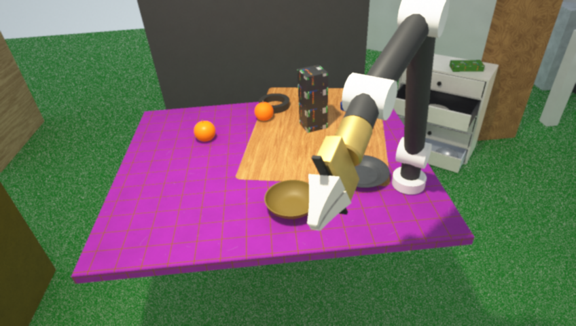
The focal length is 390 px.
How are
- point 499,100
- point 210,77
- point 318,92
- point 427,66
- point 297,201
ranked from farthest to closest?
point 499,100
point 210,77
point 318,92
point 297,201
point 427,66

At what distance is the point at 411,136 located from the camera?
2.911 ft

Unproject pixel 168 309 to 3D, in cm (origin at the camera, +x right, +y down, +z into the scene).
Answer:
(-56.2, 68.6, 181.7)

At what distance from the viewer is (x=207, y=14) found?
61.06 inches

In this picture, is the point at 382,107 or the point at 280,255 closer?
the point at 382,107

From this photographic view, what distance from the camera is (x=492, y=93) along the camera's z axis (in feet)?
8.43

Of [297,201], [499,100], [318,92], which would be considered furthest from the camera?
[499,100]

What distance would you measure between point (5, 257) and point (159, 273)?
1.25 m

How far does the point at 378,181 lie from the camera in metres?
1.02

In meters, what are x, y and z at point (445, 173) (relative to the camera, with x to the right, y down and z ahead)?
(1.024, 0.068, 2.516)

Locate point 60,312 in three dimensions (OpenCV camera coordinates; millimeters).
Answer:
(-1073, 707, 1832)

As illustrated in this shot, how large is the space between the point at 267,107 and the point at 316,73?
0.22 metres

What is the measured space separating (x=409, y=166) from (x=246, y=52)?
970mm

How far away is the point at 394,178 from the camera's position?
1001 mm

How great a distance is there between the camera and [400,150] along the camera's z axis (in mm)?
948

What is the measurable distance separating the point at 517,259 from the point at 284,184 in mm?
1546

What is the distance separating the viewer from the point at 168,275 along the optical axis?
1975 mm

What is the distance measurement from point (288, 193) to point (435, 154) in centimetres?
178.8

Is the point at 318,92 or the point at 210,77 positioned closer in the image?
the point at 318,92

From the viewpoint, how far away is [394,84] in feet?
1.99

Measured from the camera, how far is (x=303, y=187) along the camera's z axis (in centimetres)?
100.7

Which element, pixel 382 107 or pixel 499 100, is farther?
pixel 499 100

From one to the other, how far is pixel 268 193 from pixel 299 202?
8.3 cm
